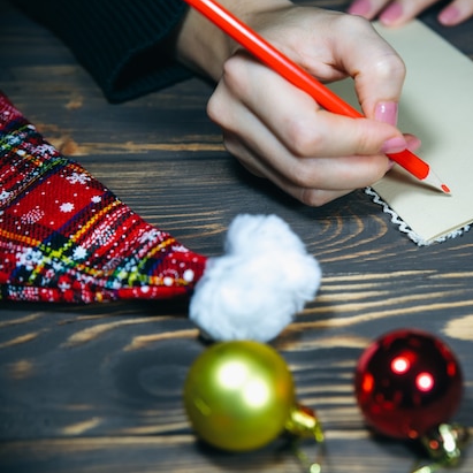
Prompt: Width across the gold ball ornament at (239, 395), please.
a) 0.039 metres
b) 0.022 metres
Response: a

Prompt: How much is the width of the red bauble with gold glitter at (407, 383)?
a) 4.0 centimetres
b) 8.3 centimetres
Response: a

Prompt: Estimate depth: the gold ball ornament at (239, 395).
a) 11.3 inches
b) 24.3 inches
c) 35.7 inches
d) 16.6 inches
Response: d

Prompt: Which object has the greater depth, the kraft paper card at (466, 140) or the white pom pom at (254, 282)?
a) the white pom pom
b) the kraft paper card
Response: b

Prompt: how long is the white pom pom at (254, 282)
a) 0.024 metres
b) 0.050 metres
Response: b

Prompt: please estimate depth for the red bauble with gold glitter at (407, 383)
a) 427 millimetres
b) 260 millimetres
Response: a

